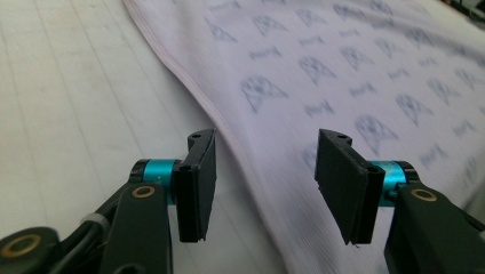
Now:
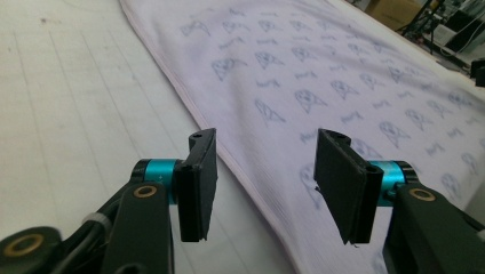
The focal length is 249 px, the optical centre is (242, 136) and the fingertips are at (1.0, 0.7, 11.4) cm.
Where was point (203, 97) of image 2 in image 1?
[194, 63]
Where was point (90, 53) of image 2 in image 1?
[75, 11]
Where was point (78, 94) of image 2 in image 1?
[61, 55]
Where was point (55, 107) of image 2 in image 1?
[36, 69]
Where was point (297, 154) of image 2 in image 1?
[302, 131]
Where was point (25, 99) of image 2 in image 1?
[4, 61]
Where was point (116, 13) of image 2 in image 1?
out of view
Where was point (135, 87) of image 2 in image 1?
[124, 47]
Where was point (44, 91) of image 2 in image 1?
[24, 52]
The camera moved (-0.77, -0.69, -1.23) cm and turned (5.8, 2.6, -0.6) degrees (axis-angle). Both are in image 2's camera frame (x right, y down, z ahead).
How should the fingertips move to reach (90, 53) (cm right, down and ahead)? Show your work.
In image 1: (75, 11)
Lens distortion: small
Without the rotation = (75, 11) rotated by (-5.8, -2.6, 0.6) degrees = (67, 36)
Disparity in x = 67 - 90 = -23 px
Pixels from centre = 67 - 242 = -175 px
Depth = (focal length * move right - pixels from centre * move ahead) / disparity = (249 * (-0.77) - (-175) * (-1.23)) / (-23) = (-191.73 - 215.25) / (-23) = -406.98 / (-23) = 17.7 cm
Right of the camera = (x - centre x) * depth / focal length = (90 - 242) * 17.7 / 249 = -10.8 cm
Down from the camera = (y - centre y) * depth / focal length = (53 - 136) * 17.7 / 249 = -5.9 cm
Offset = (right, down, depth) - fingertips = (-10.8, -5.9, 17.7) - (1.0, 0.7, 11.4) = (-11.8, -6.6, 6.3) cm
Between the fingers? no
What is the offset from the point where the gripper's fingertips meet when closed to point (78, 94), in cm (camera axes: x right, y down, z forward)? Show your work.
In image 1: (61, 55)
Lens distortion: small
Without the rotation = (61, 55) rotated by (-5.8, -2.6, 0.6) degrees = (49, 78)
Disparity in x = 49 - 78 = -29 px
Pixels from centre = 49 - 242 = -193 px
Depth = (focal length * move right - pixels from centre * move ahead) / disparity = (249 * (-0.77) - (-193) * (-1.23)) / (-29) = (-191.73 - 237.39) / (-29) = -429.12 / (-29) = 14.8 cm
Right of the camera ~ -9.9 cm
Down from the camera ~ -2.6 cm
Offset = (right, down, depth) - fingertips = (-9.9, -2.6, 14.8) - (1.0, 0.7, 11.4) = (-10.9, -3.3, 3.4) cm
Between the fingers? no
